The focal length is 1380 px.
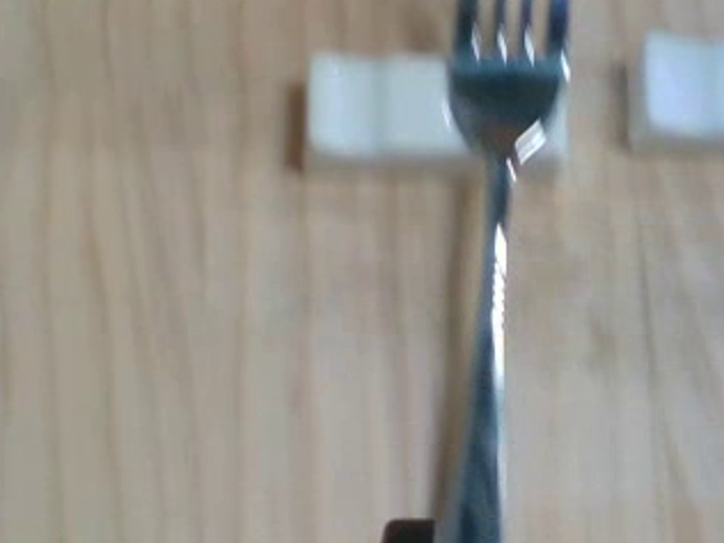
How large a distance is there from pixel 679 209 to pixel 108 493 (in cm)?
17.8

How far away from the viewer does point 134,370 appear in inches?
14.88

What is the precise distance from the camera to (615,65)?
41.6cm

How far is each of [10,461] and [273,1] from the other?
154 millimetres

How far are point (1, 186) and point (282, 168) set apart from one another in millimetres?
77

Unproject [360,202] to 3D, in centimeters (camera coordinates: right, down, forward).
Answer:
(0.0, -2.0, 39.7)

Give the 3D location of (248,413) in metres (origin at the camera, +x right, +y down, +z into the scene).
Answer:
(-0.030, 0.038, 0.374)

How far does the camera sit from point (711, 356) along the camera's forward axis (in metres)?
0.382

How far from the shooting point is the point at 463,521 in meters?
0.362

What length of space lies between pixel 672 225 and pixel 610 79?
0.165 ft

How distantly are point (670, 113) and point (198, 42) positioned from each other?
0.455 feet

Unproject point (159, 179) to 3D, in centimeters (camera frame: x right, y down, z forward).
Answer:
(-5.7, -2.6, 39.9)

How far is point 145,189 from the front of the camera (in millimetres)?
398

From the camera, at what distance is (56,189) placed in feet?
1.304

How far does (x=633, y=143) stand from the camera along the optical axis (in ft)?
1.312

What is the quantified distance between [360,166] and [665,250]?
0.297ft

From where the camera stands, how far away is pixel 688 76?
39.5cm

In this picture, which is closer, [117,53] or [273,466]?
[273,466]

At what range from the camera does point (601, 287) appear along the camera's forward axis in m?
0.389

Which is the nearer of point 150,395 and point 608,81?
point 150,395
